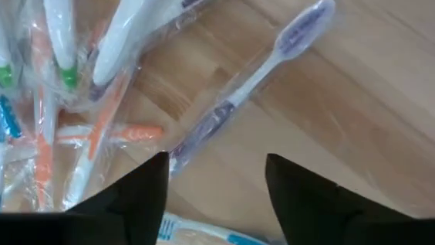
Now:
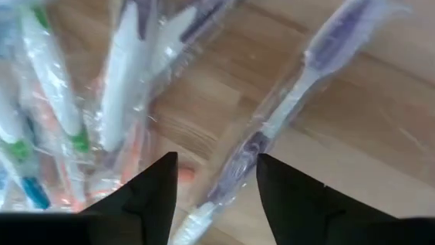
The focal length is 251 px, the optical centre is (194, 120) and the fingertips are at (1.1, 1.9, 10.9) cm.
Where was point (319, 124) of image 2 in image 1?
[274, 101]
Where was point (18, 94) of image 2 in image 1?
[13, 24]
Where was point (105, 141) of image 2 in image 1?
[96, 75]
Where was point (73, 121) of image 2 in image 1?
[68, 56]
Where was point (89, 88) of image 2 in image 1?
[89, 30]
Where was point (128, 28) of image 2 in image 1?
out of view
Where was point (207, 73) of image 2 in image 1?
[191, 42]
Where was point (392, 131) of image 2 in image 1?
[324, 116]
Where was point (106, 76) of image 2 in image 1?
[110, 20]
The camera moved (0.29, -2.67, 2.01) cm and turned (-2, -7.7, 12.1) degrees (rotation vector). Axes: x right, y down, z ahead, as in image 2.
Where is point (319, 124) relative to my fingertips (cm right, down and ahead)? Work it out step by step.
Match in image 1: (274, 101)
Lens distortion: small
With the camera's turn undone = (274, 101) rotated by (2, 7.7, -12.1) degrees = (306, 70)
Shift in y = 70 - 124 = -54 px
Pixels from centre = 70 - 120 = -50 px
Depth = (focal length × move down - pixels from centre × move ahead) / shift = (251 × (-2.67) - (-50) × 2.01) / (-54) = (-670.17 - (-100.5)) / (-54) = -569.67 / (-54) = 10.5 cm
Right of the camera = (x - centre x) × depth / focal length = (319 - 194) × 10.5 / 251 = 5.2 cm
Down from the camera = (y - centre y) × depth / focal length = (124 - 120) × 10.5 / 251 = 0.2 cm
Offset = (right, down, depth) - fingertips = (5.2, 0.2, 10.5) - (1.1, 1.9, 10.9) = (4.1, -1.7, -0.4) cm
Is that point where the fingertips would close? maybe
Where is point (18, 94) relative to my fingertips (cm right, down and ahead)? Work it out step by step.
Match in image 1: (13, 24)
Lens distortion: small
With the camera's turn undone = (13, 24) rotated by (2, 7.7, -12.1) degrees = (43, 57)
Shift in y = 57 - 94 = -37 px
Pixels from centre = 57 - 120 = -63 px
Depth = (focal length × move down - pixels from centre × move ahead) / shift = (251 × (-2.67) - (-63) × 2.01) / (-37) = (-670.17 - (-126.63)) / (-37) = -543.54 / (-37) = 14.7 cm
Right of the camera ≈ -10.5 cm
Down from the camera ≈ -1.5 cm
Offset = (right, down, depth) - fingertips = (-10.5, -1.5, 14.7) - (1.1, 1.9, 10.9) = (-11.6, -3.4, 3.8) cm
Is that point where the fingertips would close? no
